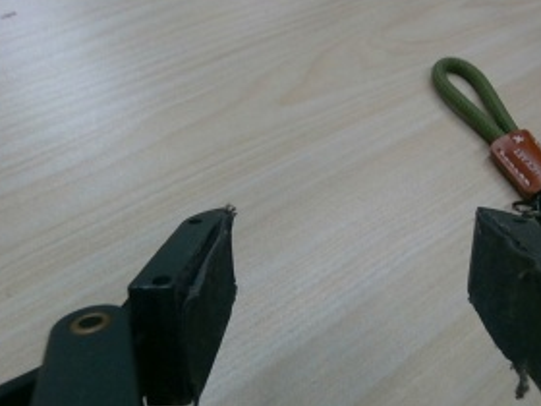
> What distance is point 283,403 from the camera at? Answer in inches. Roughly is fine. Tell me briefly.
In this image, the depth of point 283,403 is roughly 5 inches.
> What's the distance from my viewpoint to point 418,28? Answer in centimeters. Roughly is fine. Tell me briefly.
In this image, the depth of point 418,28 is roughly 26 centimeters.
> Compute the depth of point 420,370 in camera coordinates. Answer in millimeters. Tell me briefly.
From where the picture was taken, point 420,370 is about 142 millimeters away.
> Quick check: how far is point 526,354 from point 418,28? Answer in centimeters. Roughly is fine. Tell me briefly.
Point 418,28 lies at a distance from point 526,354 of about 24 centimeters.
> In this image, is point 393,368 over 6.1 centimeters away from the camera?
Yep.
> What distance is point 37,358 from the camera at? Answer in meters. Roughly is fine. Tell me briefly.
The estimated depth of point 37,358 from the camera is 0.15 meters.
